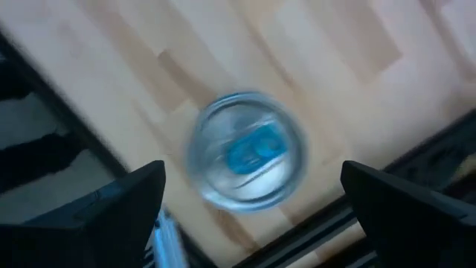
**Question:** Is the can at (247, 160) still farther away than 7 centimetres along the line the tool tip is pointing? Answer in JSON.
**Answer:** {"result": true}

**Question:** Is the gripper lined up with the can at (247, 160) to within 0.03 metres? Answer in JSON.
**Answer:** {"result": false}

